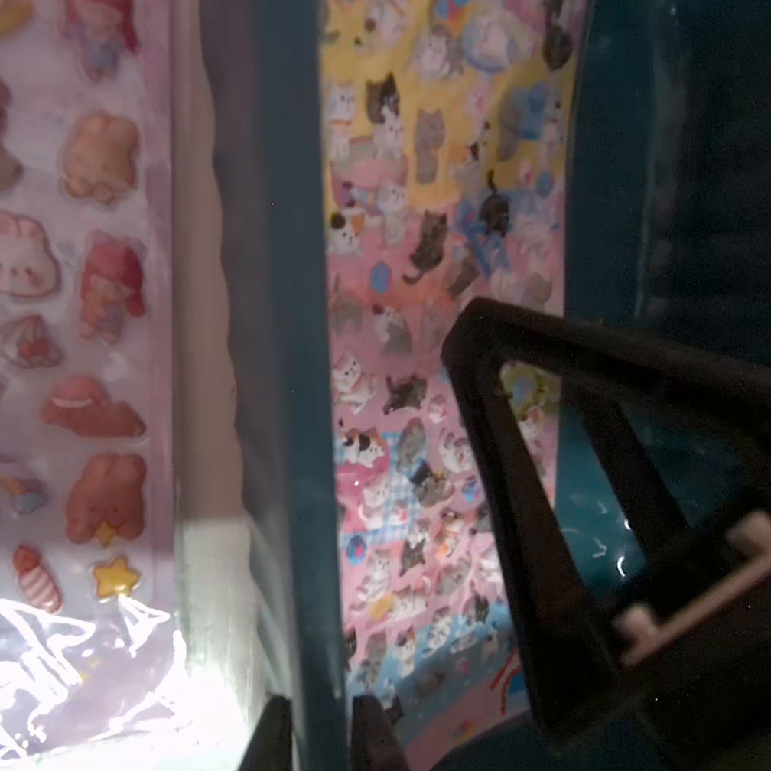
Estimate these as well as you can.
To line up with the cat sticker sheet seen at (x=447, y=64), the gripper must shift right.
In the wrist camera image, pointing straight at the cat sticker sheet seen at (x=447, y=64) requires the gripper to move up.
Along where the gripper points, the separation between its tips and the cat sticker sheet seen at (x=447, y=64) is 8.3 centimetres.
